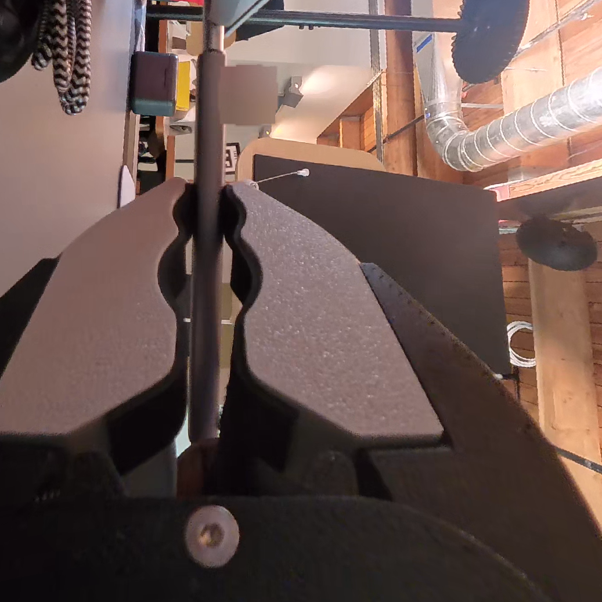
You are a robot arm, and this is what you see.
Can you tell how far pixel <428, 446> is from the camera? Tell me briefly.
Its depth is about 7.3 centimetres.
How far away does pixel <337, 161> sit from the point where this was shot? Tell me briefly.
65.2 centimetres from the camera.
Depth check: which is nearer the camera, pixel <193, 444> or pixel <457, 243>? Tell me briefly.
That's pixel <193, 444>.
